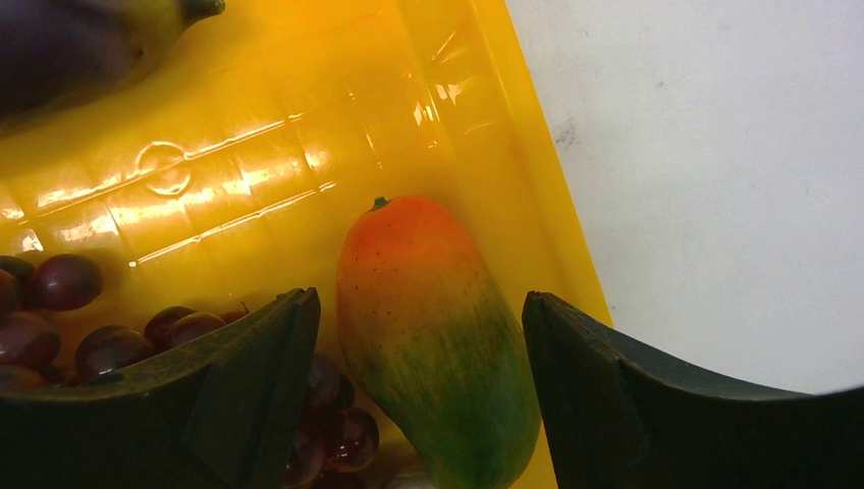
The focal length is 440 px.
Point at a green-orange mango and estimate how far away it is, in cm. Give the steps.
Pixel: (430, 333)
Opposite edges: (361, 388), (508, 306)
Apparent span = sqrt((508 - 361)^2 + (388 - 306)^2) = 168 px
Actual span: about 5.8 cm
Depth = focal length * actual span / apparent span = 440 * 5.8 / 168 = 15.2 cm
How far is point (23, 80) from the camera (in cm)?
12.1
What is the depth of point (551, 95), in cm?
20.0
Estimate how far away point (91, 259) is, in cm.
16.7
